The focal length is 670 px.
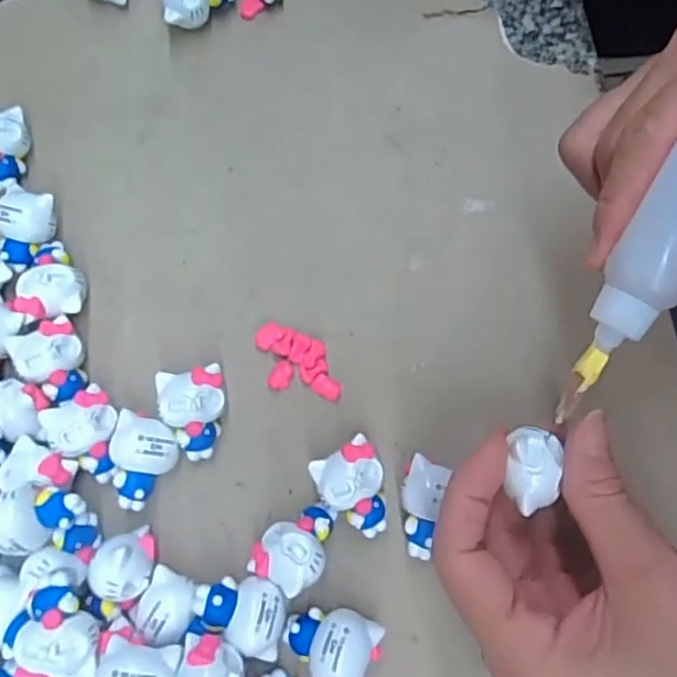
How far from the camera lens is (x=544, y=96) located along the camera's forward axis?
302 mm

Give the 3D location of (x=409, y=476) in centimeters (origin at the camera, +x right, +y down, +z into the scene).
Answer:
(2.7, 5.2, 25.5)

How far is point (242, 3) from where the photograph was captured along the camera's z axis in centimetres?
31.9

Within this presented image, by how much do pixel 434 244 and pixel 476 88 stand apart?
0.08 m

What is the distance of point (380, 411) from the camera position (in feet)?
0.91

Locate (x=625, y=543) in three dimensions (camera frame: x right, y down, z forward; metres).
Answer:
(0.085, 0.060, 0.196)

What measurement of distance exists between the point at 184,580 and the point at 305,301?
118 mm

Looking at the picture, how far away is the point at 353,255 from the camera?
0.29 meters

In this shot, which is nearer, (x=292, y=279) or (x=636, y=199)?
(x=636, y=199)

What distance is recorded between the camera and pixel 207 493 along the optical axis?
0.27 metres

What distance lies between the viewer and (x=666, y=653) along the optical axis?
0.18m

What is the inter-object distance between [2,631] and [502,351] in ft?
0.70

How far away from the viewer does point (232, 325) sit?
11.29 inches

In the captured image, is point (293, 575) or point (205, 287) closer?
point (293, 575)

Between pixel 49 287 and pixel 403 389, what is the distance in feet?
0.49

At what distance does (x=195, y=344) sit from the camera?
28.7 centimetres

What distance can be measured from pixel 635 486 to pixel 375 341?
123 mm

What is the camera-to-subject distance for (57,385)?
270mm

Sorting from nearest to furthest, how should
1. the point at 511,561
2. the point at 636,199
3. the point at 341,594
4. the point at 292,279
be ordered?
the point at 636,199, the point at 511,561, the point at 341,594, the point at 292,279

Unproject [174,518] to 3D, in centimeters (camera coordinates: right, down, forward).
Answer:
(-6.4, 7.0, 26.8)

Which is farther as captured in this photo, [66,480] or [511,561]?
[66,480]

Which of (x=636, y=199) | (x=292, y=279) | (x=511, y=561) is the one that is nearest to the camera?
(x=636, y=199)
